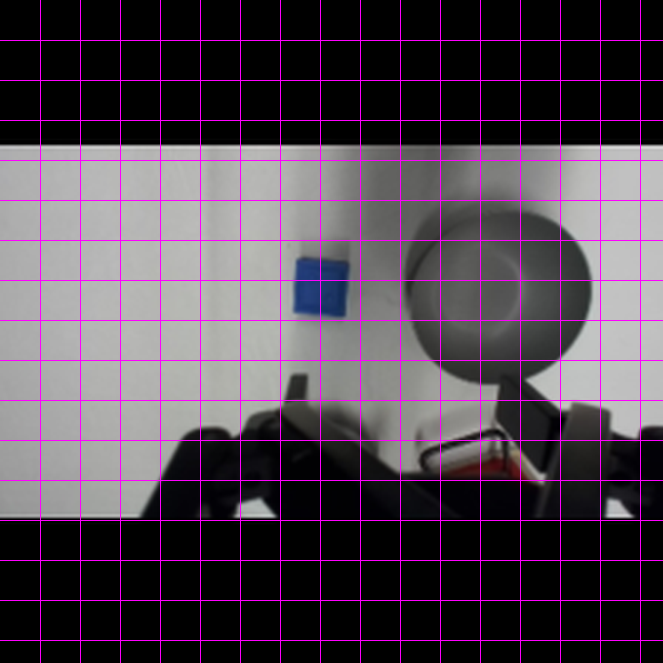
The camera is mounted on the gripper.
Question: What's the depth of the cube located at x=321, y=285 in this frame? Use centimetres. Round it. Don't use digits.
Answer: thirty-eight centimetres

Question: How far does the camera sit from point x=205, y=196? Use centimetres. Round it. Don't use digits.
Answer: forty-one centimetres

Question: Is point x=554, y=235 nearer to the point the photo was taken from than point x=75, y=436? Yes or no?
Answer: yes

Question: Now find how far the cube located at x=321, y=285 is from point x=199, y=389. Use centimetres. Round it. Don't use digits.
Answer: twenty-two centimetres

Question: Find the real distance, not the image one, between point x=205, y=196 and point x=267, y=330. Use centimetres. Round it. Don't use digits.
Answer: seventeen centimetres

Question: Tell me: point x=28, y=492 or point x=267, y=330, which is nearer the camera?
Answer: point x=267, y=330

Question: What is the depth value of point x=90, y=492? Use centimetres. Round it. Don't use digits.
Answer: fifty-one centimetres

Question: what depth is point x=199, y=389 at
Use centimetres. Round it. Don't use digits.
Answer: forty-seven centimetres

